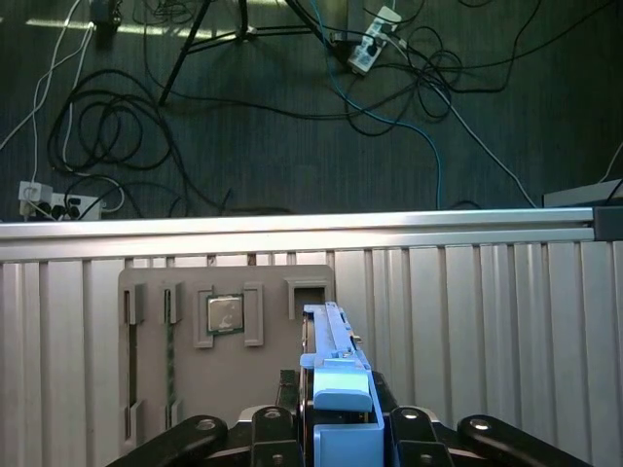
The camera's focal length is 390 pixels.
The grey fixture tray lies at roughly 0.366 m from the camera.
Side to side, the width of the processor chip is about 0.033 m.
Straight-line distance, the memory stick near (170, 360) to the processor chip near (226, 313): 0.068 m.
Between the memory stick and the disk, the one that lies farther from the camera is the memory stick.
